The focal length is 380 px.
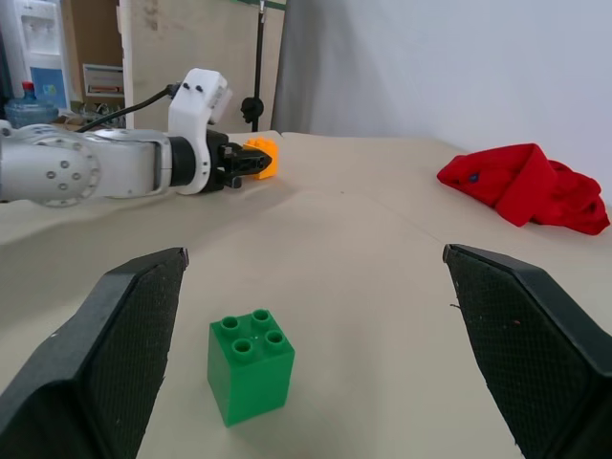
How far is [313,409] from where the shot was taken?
196 millimetres

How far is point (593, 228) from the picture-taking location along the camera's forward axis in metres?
0.491

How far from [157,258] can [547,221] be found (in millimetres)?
536

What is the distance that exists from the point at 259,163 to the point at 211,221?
0.370ft

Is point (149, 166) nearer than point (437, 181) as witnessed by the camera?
Yes

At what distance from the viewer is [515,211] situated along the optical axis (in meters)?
0.477

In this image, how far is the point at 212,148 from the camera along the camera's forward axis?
380mm

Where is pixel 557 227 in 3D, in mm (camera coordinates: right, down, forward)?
(340, -1, 498)

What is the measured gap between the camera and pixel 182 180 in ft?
1.186

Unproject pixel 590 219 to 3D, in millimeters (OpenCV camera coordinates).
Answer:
(379, -11, 489)

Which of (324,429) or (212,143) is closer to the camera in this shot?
(324,429)

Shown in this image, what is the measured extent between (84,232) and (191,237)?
8.4 cm

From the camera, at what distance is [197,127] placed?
1.164 ft

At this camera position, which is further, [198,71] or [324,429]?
[198,71]

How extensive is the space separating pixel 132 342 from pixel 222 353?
0.109 meters

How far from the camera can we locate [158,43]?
0.955 m

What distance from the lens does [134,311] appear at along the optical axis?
7.0cm

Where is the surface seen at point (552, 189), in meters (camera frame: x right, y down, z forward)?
(0.310, -0.047, 0.462)

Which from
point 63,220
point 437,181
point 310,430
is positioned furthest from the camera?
point 437,181

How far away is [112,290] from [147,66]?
1066mm

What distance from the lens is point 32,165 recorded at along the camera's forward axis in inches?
9.93

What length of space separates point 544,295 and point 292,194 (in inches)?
15.17

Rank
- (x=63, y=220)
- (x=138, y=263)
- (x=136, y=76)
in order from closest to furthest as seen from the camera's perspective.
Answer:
(x=138, y=263) → (x=63, y=220) → (x=136, y=76)
